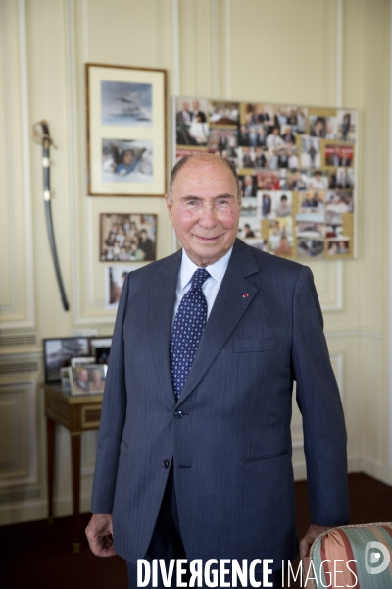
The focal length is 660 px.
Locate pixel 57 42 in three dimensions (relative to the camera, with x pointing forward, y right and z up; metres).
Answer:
(3.83, -0.81, 1.47)

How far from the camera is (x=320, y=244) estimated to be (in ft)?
14.9

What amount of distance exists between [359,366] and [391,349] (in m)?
0.34

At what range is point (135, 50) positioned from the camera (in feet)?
13.1

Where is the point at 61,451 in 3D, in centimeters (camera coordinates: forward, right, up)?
(395, -81, -94)

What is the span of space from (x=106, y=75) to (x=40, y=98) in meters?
0.42

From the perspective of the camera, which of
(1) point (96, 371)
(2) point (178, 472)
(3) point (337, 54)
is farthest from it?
(3) point (337, 54)

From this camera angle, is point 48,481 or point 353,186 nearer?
point 48,481

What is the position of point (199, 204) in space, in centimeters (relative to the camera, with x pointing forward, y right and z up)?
(169, 1, 23)

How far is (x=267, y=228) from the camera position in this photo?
4.41 m

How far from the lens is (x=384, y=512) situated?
388 centimetres

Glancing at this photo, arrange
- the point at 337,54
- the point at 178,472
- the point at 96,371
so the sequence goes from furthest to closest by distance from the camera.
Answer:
the point at 337,54 > the point at 96,371 > the point at 178,472

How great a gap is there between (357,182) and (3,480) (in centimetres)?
305

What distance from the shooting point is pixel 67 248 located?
12.9 ft

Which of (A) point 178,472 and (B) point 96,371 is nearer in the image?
(A) point 178,472

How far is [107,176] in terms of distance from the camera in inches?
157

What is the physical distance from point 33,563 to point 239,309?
233 centimetres

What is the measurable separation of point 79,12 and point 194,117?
2.99 ft

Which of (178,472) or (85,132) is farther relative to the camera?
(85,132)

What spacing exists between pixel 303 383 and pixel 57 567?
221 centimetres

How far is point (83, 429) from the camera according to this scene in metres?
3.49

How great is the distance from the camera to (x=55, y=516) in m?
3.92

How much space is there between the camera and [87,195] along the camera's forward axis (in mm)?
3967
